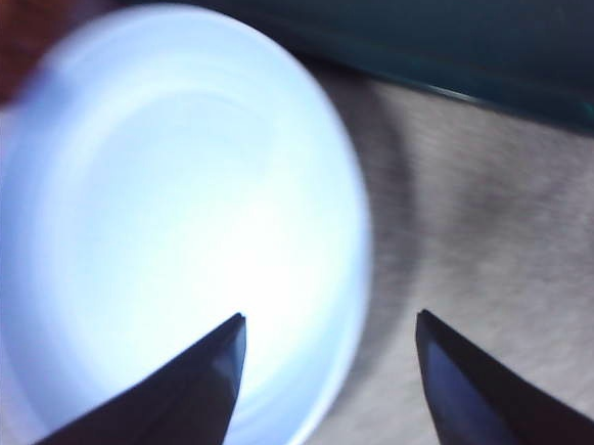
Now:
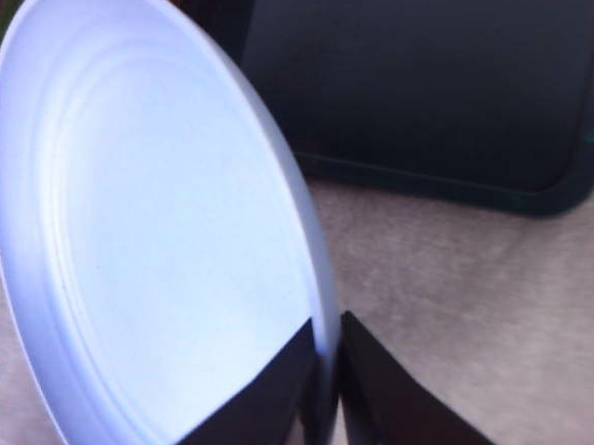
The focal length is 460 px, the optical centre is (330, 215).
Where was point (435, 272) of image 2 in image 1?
[450, 203]
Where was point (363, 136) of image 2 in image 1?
[373, 2]
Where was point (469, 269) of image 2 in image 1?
[499, 204]
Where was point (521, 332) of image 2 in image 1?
[560, 296]
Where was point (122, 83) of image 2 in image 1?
out of view
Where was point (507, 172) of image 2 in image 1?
[577, 69]
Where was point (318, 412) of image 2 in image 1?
on the gripper
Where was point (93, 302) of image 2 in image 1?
out of view
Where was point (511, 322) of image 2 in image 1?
[547, 281]
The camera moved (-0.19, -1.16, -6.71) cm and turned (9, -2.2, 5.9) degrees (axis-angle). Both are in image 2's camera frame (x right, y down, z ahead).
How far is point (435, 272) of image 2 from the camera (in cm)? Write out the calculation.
Match in image 1: (450, 203)
Lens distortion: small
Corrected for the turn = (450, 203) rotated by (-9, 2.2, -5.9) degrees = (472, 262)
Parallax in x = 472 − 435 = 37 px
Pixels from centre = 472 − 330 = 142 px
Depth = (focal length × move right − pixels from centre × move ahead) / parallax = (460 × (-0.19) − 142 × (-6.71)) / 37 = (-87.4 − (-952.82)) / 37 = 865.42 / 37 = 23.4 cm
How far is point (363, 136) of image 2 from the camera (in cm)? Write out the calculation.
Match in image 1: (373, 2)
Lens distortion: small
Corrected for the turn = (373, 2) rotated by (-9, 2.2, -5.9) degrees = (371, 80)
Parallax in y = 80 − 136 = -56 px
Pixels from centre = 80 − 215 = -135 px
Depth = (focal length × move down − pixels from centre × move ahead) / parallax = (460 × (-1.16) − (-135) × (-6.71)) / (-56) = (-533.6 − 905.85) / (-56) = -1439.45 / (-56) = 25.7 cm
